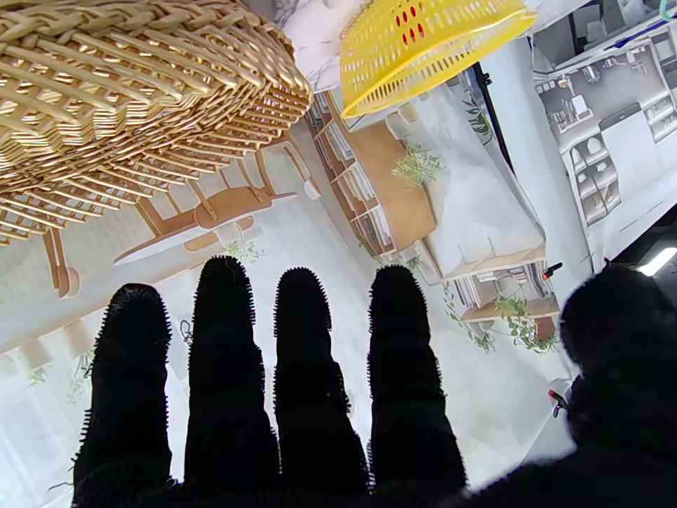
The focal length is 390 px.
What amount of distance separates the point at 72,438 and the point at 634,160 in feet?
10.08

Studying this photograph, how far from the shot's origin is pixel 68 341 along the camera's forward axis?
552mm

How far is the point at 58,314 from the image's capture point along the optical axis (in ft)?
1.82

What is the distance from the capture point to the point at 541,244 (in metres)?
1.29

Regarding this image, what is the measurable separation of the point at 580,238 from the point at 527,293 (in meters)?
1.03

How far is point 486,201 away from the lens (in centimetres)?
118.3

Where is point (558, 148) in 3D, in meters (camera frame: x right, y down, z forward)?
(1.164, -0.560, 2.120)

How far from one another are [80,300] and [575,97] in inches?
104.87

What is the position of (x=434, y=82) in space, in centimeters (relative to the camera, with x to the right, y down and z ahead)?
(11.1, -20.0, 46.0)

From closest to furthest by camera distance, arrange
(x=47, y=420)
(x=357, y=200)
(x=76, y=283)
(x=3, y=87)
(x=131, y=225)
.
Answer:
1. (x=3, y=87)
2. (x=47, y=420)
3. (x=76, y=283)
4. (x=131, y=225)
5. (x=357, y=200)

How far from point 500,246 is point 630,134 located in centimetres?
198.3

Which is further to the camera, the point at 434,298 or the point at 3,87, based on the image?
the point at 434,298

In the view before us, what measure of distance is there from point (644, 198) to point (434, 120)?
2123 mm

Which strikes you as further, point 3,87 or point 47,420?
point 47,420

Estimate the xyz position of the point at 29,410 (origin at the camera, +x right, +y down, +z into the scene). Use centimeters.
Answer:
(-43.5, 22.1, 50.9)

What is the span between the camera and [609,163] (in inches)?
93.25

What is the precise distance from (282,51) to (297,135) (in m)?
0.74

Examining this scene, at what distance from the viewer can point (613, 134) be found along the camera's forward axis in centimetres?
243.2

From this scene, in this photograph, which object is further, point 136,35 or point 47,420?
point 47,420

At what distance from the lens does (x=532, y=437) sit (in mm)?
1190

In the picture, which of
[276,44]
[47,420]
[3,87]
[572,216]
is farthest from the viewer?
[572,216]

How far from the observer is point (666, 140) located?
263.7 cm

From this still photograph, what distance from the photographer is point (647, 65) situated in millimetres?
2579
